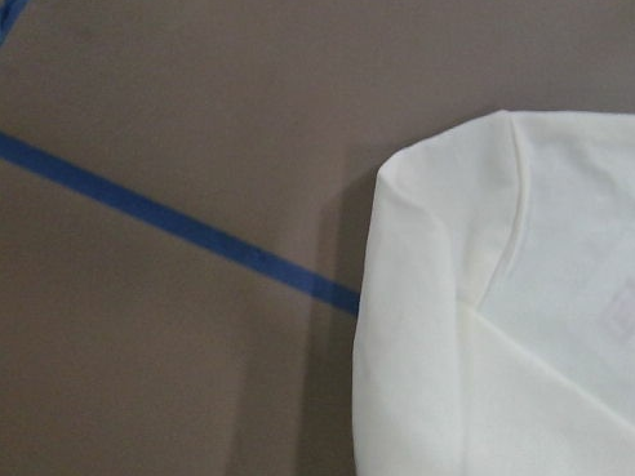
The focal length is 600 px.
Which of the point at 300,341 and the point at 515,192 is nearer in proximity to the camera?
the point at 300,341

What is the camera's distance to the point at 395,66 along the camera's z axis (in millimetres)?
297

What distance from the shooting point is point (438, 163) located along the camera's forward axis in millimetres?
285

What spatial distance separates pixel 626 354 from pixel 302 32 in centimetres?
22.3

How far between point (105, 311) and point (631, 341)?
0.812 feet

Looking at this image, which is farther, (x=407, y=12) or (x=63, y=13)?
(x=407, y=12)

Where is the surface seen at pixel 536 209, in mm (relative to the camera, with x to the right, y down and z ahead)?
(107, -14, 289)

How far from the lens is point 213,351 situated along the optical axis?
0.852ft

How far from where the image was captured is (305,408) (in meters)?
0.261

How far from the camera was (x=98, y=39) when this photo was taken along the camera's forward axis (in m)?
0.277

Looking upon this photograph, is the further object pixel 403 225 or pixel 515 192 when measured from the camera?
pixel 515 192

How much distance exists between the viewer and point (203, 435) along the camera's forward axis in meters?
0.253

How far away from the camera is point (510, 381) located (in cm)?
27.3

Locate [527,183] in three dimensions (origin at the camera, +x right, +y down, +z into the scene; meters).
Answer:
(0.102, -0.026, 0.288)

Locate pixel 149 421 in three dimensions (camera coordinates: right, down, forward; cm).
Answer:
(-7.0, 7.6, 25.1)

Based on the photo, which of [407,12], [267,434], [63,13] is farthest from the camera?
[407,12]

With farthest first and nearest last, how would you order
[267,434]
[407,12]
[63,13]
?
[407,12]
[63,13]
[267,434]

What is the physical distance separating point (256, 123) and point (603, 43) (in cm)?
19.2

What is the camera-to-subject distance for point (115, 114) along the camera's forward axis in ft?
0.893

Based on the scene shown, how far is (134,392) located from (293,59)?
167 mm

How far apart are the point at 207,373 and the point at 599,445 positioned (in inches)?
7.30

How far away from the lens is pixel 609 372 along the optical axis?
0.930ft

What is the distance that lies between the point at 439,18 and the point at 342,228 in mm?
121
